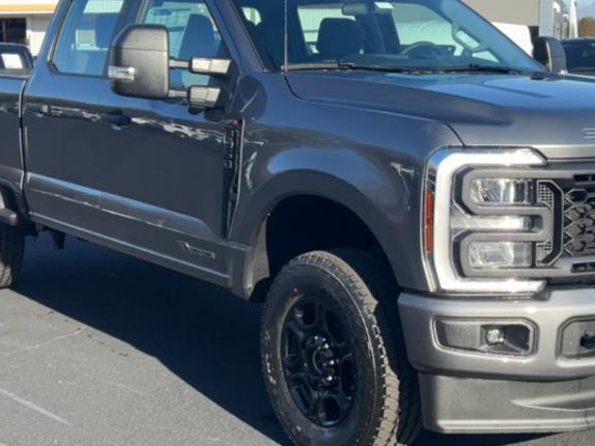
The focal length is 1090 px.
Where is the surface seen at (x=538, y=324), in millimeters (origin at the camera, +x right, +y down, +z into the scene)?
(833, 349, 3755)

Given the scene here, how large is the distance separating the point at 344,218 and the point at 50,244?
519cm

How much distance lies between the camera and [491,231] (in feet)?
12.4

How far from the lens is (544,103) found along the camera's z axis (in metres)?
4.09

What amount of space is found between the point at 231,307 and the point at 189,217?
2123 millimetres

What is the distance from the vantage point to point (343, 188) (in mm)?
4217

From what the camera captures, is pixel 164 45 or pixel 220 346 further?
pixel 220 346

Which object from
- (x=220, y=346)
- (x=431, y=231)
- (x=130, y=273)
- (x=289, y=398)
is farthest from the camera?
(x=130, y=273)

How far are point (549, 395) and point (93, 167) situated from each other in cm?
297

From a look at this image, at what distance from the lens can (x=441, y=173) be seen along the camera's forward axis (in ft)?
12.4

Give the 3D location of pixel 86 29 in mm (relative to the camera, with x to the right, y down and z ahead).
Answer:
(-1211, -1112, 6305)

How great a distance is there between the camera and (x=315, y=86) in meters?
4.57

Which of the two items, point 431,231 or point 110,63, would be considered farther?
point 110,63

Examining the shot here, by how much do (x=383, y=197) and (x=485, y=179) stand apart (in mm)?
416

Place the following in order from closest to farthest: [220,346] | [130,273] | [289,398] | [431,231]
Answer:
[431,231]
[289,398]
[220,346]
[130,273]

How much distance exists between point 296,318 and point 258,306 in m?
2.79

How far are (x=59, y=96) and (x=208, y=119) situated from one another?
5.17 ft

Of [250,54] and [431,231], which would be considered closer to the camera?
[431,231]

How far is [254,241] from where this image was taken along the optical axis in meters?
4.80

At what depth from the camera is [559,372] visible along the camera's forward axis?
12.5 ft

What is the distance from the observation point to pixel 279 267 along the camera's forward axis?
4973 mm

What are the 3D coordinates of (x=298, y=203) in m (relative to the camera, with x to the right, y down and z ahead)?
(0.00, -0.08, 4.76)

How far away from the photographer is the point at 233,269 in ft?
16.1
